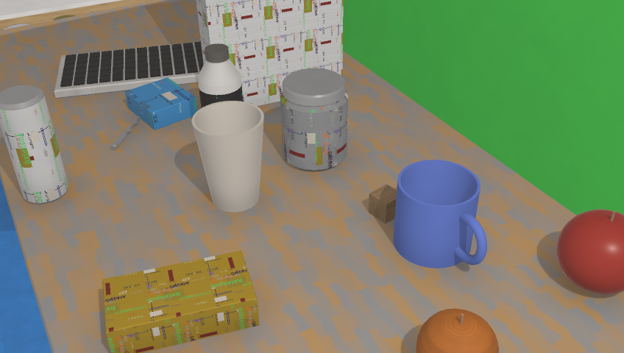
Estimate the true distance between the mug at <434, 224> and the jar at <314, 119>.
around 8.3in
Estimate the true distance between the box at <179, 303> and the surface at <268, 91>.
around 17.5in
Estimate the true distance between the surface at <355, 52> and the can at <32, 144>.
around 34.5in
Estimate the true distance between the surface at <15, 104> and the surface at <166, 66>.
around 14.3in
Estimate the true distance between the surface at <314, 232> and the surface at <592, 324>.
around 11.7in
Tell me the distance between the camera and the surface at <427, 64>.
around 49.9in
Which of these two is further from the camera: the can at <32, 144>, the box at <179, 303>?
the can
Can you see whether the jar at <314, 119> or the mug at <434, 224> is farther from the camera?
the jar
